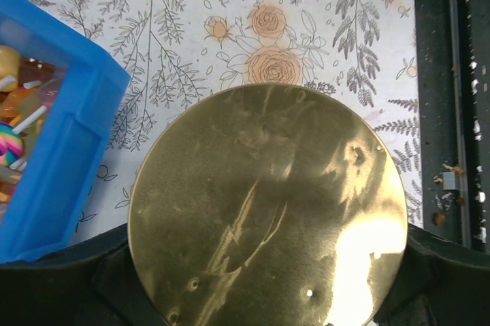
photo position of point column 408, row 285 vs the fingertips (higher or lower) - lower
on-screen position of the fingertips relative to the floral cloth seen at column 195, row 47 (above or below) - below
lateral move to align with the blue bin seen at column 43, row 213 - left 12 cm
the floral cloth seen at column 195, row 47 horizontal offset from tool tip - left 6 cm
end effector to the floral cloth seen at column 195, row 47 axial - 13 cm
